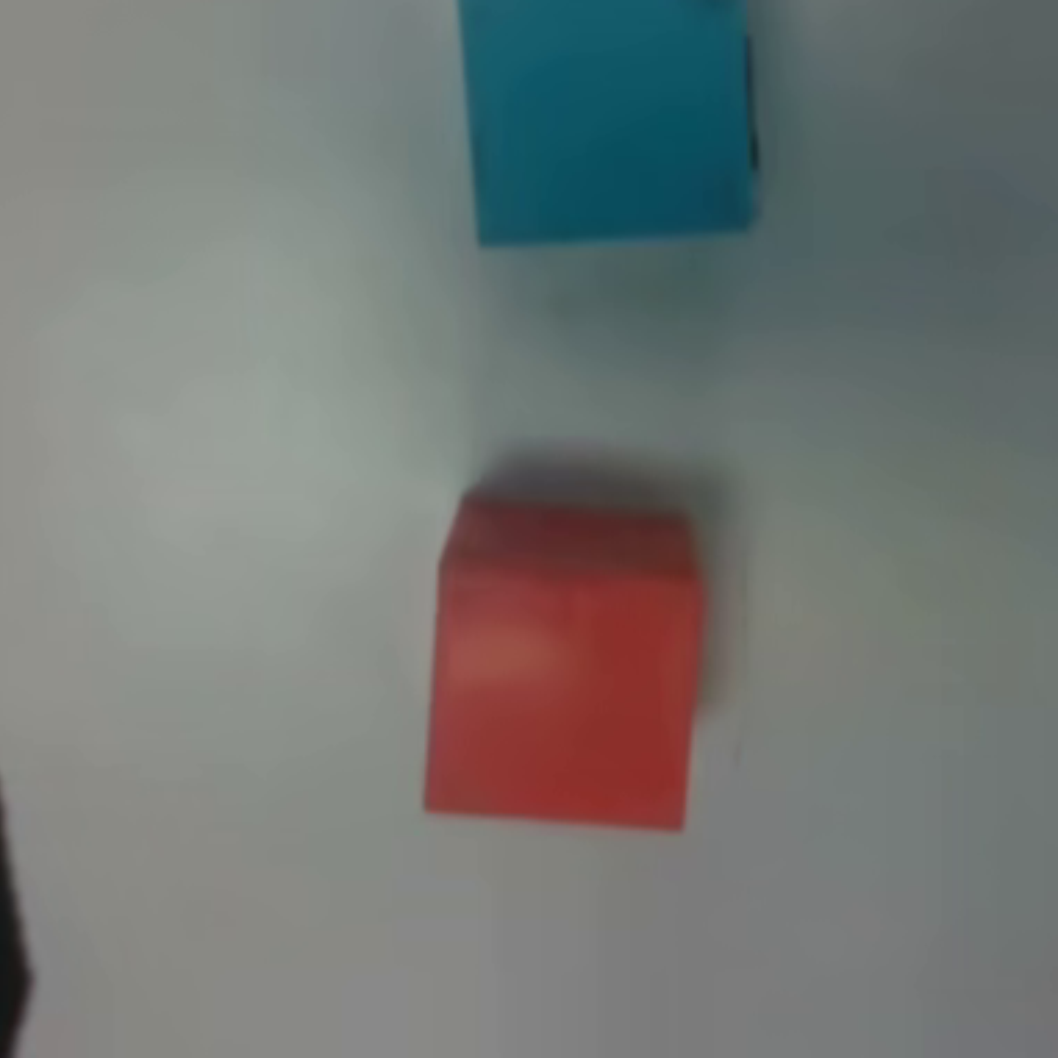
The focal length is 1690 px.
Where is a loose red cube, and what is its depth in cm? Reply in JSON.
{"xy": [562, 665], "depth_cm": 25.3}
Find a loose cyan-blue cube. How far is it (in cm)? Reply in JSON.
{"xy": [609, 95], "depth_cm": 23.9}
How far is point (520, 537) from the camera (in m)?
0.267
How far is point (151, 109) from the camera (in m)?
0.279
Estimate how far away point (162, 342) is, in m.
0.284
